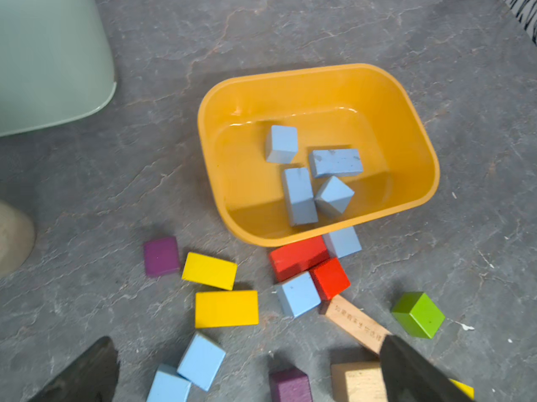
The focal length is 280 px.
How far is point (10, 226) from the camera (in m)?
0.234
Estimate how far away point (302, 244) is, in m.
0.299
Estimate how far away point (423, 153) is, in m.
0.311
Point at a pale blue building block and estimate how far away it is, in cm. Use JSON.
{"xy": [302, 213], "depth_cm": 30.7}
